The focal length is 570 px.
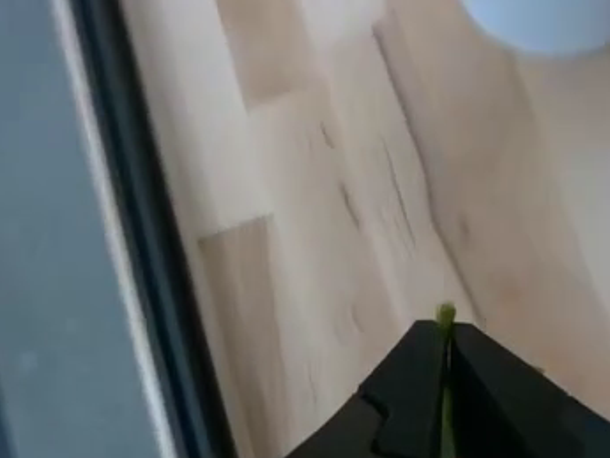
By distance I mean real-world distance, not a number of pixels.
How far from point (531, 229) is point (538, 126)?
4.6 cm

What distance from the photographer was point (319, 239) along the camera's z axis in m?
0.28

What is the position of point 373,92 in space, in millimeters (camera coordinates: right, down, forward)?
(34, -65, 275)

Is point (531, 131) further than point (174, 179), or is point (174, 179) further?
point (174, 179)

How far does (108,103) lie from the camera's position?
321 millimetres

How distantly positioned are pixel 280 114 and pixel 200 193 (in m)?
0.06

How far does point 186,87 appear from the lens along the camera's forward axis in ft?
1.05

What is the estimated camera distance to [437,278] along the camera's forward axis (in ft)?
0.83

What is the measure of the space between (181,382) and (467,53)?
0.21 m

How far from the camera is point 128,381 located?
1.22 metres

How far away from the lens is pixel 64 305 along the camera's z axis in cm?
130.3

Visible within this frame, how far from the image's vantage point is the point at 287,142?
0.29m

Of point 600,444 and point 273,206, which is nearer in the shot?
point 600,444

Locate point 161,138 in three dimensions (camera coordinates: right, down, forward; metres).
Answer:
(-0.075, -0.048, 0.322)

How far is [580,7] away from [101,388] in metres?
1.23

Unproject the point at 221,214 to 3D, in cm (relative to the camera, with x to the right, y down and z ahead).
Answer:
(-4.1, -0.7, 30.4)

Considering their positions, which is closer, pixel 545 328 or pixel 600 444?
pixel 600 444

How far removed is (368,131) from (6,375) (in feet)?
4.36

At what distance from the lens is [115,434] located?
121.9 cm

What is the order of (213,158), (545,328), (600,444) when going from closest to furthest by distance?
(600,444) → (545,328) → (213,158)

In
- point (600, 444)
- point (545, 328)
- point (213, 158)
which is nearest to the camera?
point (600, 444)

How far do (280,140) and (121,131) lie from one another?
86 mm

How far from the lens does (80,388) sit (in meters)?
1.27
